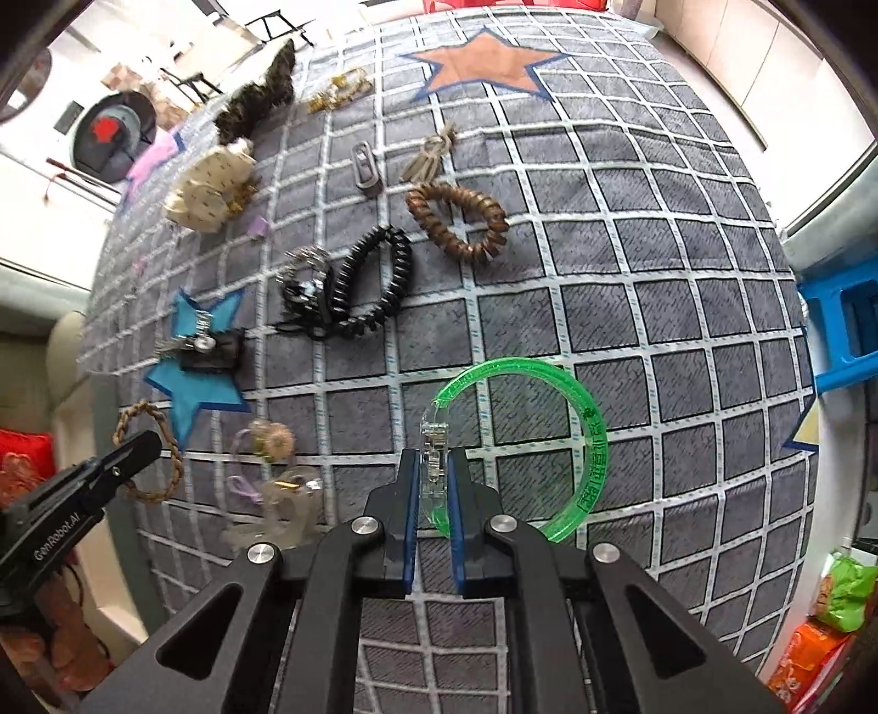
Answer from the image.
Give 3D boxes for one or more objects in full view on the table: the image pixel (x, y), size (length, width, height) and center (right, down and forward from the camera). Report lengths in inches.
- brown coiled hair tie: [416, 200], [2.2, 1.5, 0.7], [0.4, -2.9, 6.7] in
- black coiled hair tie: [311, 308], [3.6, 2.1, 0.8], [-2.1, -1.4, 6.9] in

